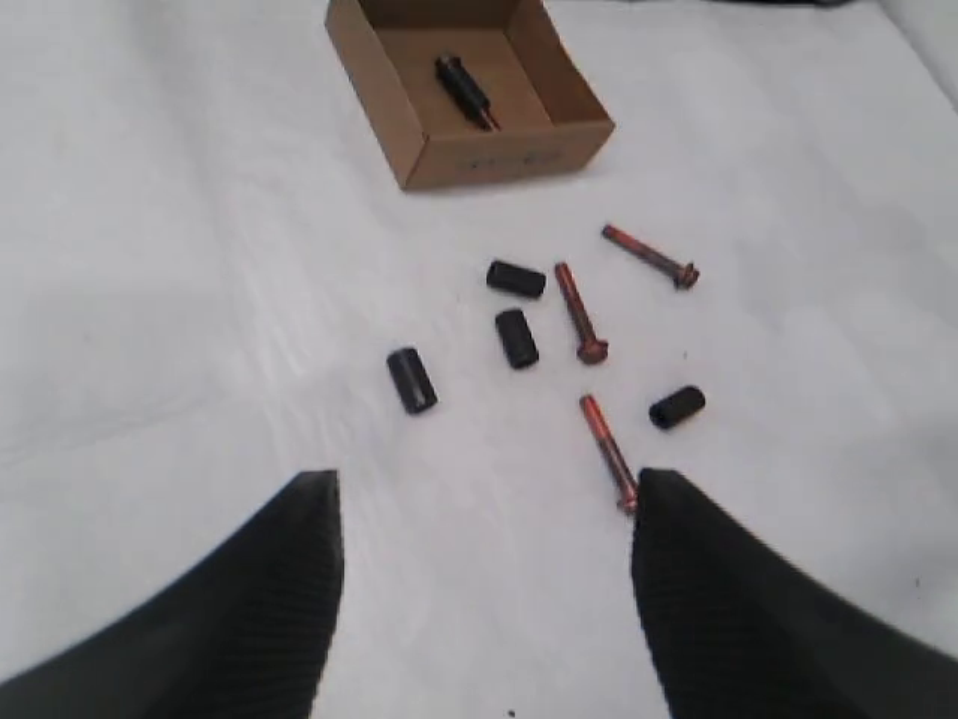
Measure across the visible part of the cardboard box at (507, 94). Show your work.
Physical span ~ 15.7 cm
Edge pixels: (358, 94), (592, 94)
Span in pixels = 592 - 358 = 234 px
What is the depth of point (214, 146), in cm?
42.4
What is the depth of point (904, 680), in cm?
6.3
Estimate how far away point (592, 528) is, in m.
0.40
